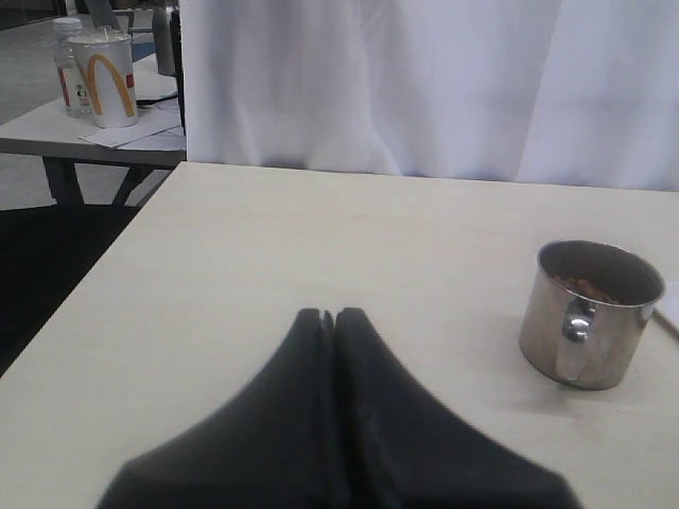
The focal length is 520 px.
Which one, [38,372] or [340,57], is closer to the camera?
[38,372]

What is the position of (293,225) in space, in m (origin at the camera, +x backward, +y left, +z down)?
(-0.568, 0.048, -0.006)

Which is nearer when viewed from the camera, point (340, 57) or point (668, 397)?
point (668, 397)

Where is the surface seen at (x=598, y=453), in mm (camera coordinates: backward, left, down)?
(-327, -162, 138)

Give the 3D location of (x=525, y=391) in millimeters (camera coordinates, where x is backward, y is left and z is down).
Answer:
(-369, -132, 113)

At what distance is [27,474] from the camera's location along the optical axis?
11.91 inches

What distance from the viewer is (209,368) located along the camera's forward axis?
0.380 m

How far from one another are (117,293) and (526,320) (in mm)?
338

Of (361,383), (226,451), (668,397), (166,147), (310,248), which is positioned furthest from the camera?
(166,147)

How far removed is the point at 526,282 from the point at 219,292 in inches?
11.08

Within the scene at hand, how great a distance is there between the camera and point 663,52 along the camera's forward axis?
60.0cm

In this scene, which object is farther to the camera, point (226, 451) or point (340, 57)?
point (340, 57)

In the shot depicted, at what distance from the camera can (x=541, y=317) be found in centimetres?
37.1

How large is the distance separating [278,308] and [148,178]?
70.3 cm

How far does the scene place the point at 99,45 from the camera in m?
0.787

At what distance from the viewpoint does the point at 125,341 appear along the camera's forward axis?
0.401 meters

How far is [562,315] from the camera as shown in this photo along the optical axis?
1.144 feet

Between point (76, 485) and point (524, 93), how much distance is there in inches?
23.17

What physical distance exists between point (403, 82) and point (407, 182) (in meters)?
0.125

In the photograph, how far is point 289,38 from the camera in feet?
2.015

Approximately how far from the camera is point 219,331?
0.414 metres

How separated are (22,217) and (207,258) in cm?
31.5

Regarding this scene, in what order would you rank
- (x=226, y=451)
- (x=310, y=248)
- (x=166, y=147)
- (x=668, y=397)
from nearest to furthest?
(x=226, y=451)
(x=668, y=397)
(x=310, y=248)
(x=166, y=147)
